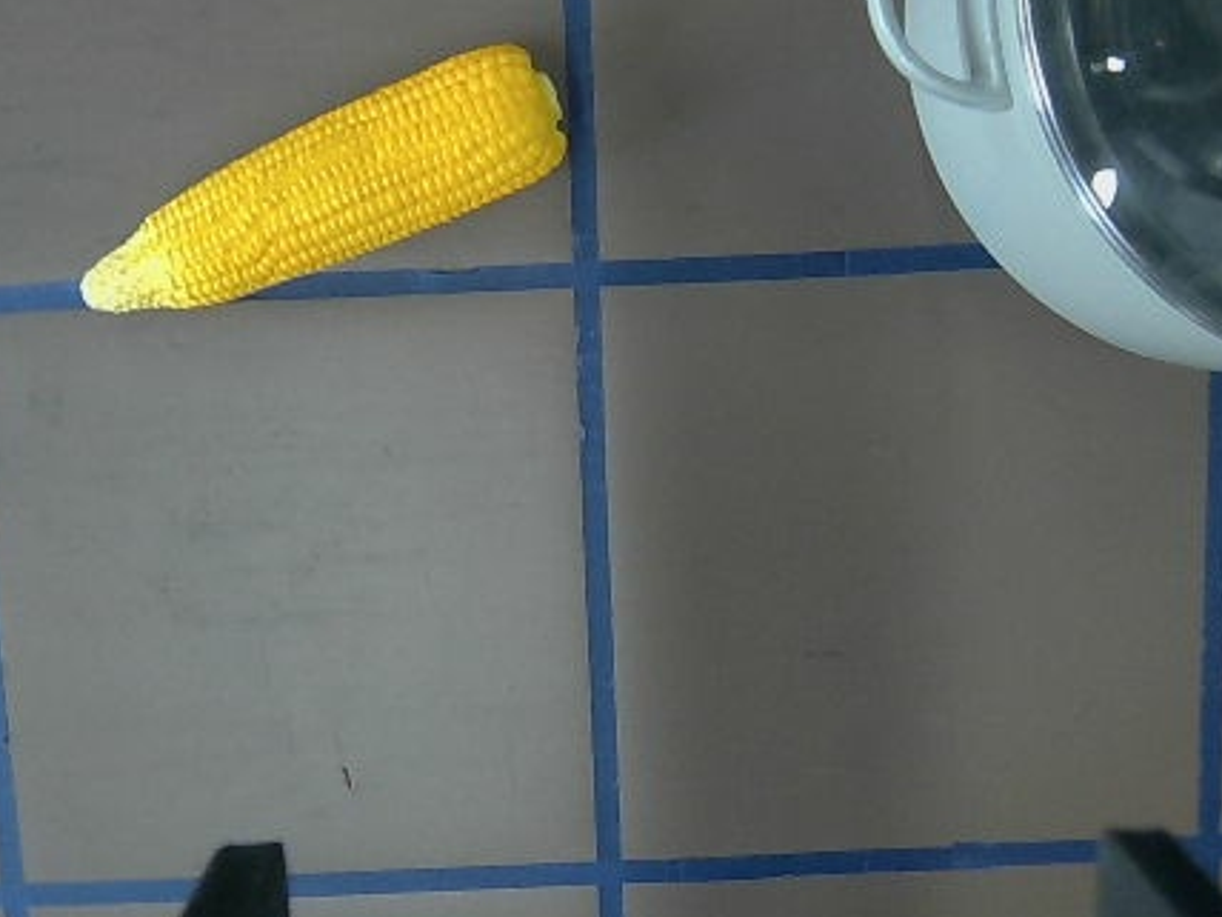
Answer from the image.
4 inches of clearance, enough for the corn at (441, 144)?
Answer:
yes
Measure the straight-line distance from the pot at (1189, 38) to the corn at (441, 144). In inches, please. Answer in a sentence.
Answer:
Measured point to point, the pot at (1189, 38) and the corn at (441, 144) are 9.8 inches apart.
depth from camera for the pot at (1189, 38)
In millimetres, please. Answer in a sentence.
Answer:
The pot at (1189, 38) appears at a camera distance of 435 millimetres.
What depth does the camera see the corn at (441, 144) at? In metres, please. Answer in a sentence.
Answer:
From the viewpoint of this photo, the corn at (441, 144) is 0.446 metres away.
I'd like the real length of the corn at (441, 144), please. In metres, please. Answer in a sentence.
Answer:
The span of the corn at (441, 144) along its longest direction is 0.185 metres.
